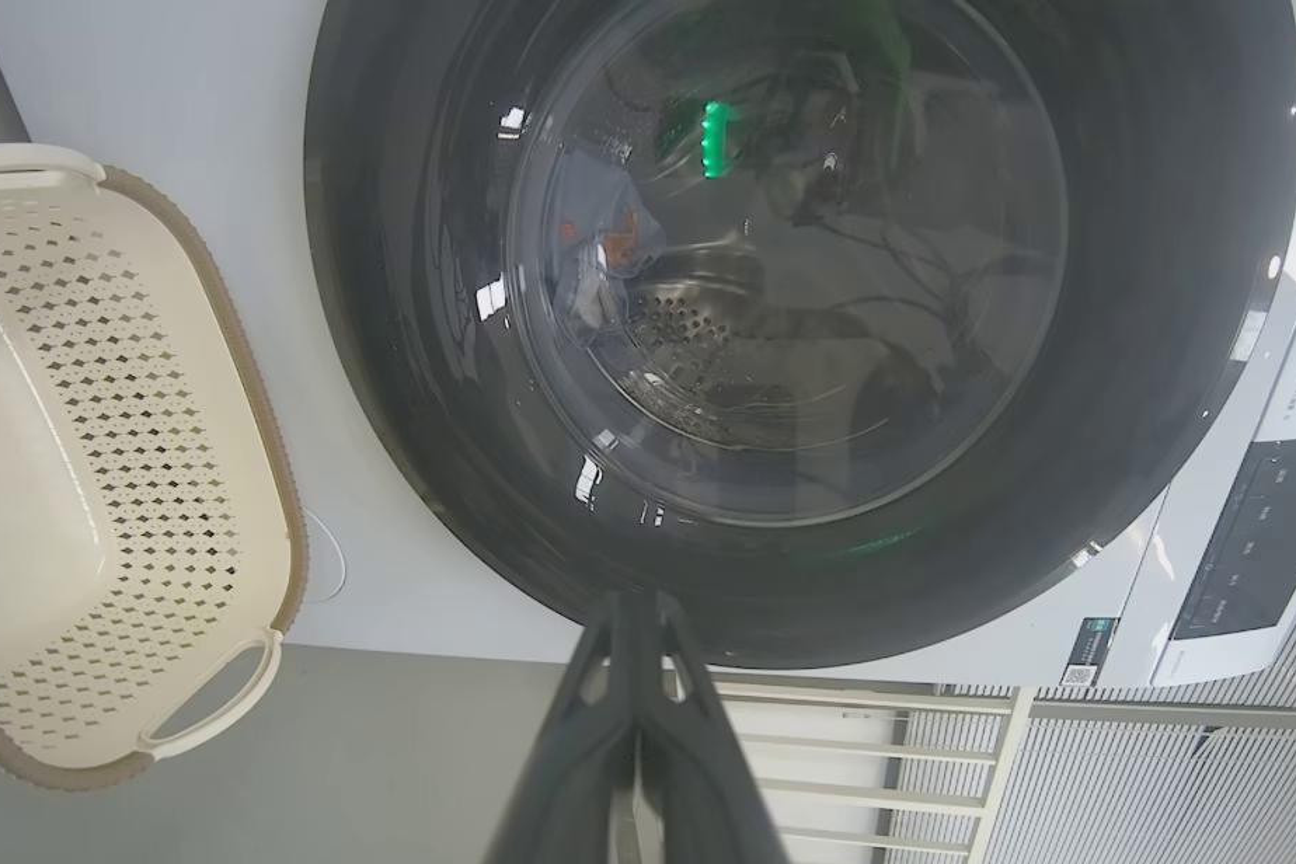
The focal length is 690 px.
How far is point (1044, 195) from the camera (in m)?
0.310
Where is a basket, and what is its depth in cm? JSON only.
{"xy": [220, 349], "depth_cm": 40.6}
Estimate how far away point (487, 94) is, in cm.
31.7
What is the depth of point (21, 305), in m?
0.381
